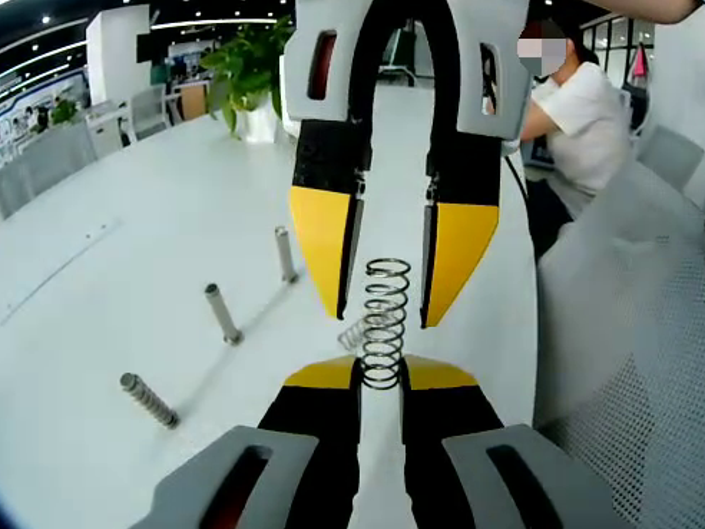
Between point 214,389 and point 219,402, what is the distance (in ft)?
0.04

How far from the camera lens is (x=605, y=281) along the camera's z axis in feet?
0.61

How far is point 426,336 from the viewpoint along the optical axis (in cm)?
23.4

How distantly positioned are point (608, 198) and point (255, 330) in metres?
0.34

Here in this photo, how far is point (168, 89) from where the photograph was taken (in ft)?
8.60

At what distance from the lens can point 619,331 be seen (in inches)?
6.19

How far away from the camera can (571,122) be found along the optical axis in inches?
22.41

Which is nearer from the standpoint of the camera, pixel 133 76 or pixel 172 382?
pixel 172 382

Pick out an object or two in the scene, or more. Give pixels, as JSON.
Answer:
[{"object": "mesh chair", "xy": [646, 364]}, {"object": "held spring", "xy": [386, 318]}]

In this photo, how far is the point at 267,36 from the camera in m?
0.48

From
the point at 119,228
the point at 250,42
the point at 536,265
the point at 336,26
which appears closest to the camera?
the point at 336,26

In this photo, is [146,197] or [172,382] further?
[146,197]

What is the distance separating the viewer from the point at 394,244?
332 millimetres

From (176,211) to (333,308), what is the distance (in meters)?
0.41

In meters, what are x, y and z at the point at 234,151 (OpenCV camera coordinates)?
(-0.275, -0.251, 0.623)

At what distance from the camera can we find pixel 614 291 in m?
0.17

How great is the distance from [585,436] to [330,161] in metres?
0.24

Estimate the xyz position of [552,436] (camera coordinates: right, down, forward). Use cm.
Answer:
(15.0, 14.2, 17.1)
